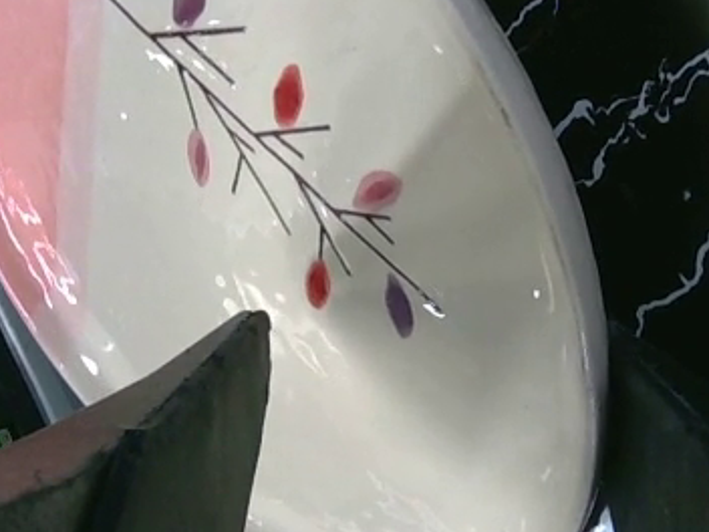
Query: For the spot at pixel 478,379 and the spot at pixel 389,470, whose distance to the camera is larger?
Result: the spot at pixel 389,470
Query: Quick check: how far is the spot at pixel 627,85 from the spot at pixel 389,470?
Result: 0.095 m
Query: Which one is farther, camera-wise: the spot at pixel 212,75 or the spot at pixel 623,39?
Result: the spot at pixel 212,75
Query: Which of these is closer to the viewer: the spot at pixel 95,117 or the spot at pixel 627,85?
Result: the spot at pixel 627,85
